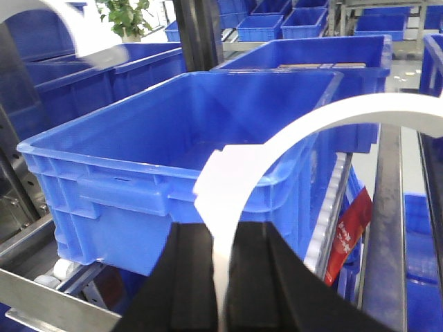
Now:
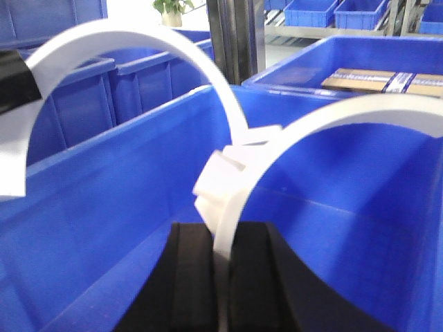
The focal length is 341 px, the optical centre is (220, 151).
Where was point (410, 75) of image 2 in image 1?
[333, 63]
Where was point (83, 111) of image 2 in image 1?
[92, 101]
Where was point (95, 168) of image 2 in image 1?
[124, 119]
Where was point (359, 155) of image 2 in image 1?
[290, 107]
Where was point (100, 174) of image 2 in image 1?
[127, 123]
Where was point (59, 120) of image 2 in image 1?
[77, 107]
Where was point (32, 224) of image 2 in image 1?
[94, 148]
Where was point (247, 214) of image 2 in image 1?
hidden
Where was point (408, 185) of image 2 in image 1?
hidden
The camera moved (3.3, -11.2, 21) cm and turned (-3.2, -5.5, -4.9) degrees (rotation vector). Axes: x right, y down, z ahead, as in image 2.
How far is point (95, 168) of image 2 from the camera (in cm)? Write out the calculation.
Match in image 1: (124, 119)
Lens distortion: small
With the camera's turn undone = (124, 119) rotated by (3.2, 5.5, 4.9) degrees = (162, 94)
Shift in y = 94 - 168 = -74 px
Pixels from centre = 94 - 151 = -57 px
Depth = (focal length * move down - pixels from centre * move ahead) / shift = (341 * (-11.2) - (-57) * 21) / (-74) = (-3819.2 - (-1197)) / (-74) = -2622.2 / (-74) = 35.4 cm
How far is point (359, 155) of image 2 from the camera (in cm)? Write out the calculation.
Match in image 1: (290, 107)
Lens distortion: small
With the camera's turn undone = (290, 107) rotated by (3.2, 5.5, 4.9) degrees = (330, 94)
Shift in y = 94 - 155 = -61 px
Pixels from centre = 94 - 151 = -57 px
Depth = (focal length * move down - pixels from centre * move ahead) / shift = (341 * (-11.2) - (-57) * 21) / (-61) = (-3819.2 - (-1197)) / (-61) = -2622.2 / (-61) = 43.0 cm
